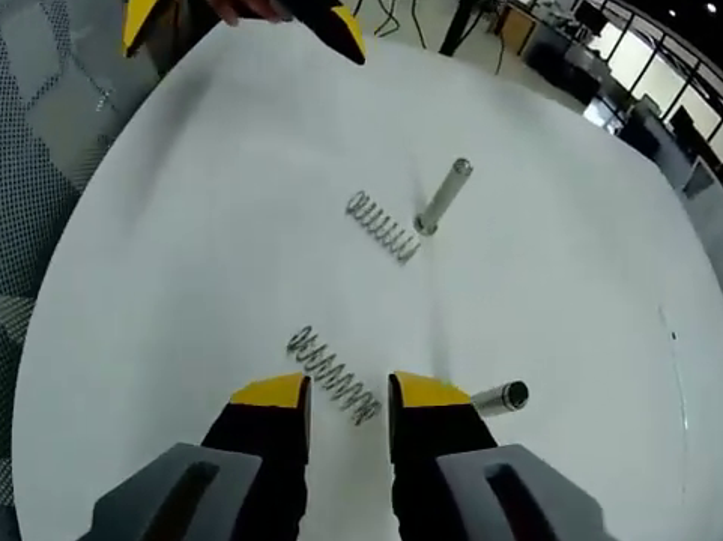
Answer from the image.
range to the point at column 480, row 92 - 38 centimetres.
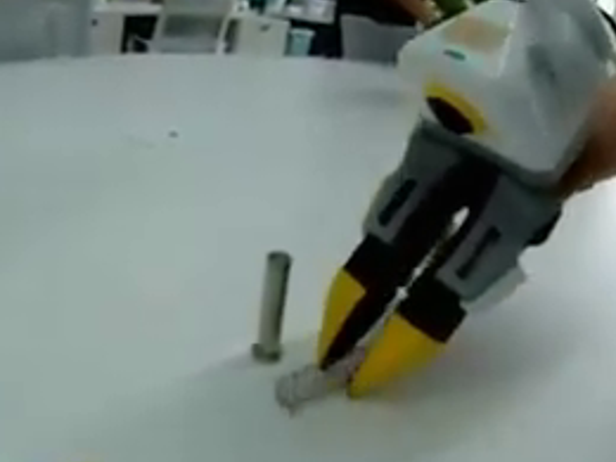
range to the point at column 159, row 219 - 37 centimetres.
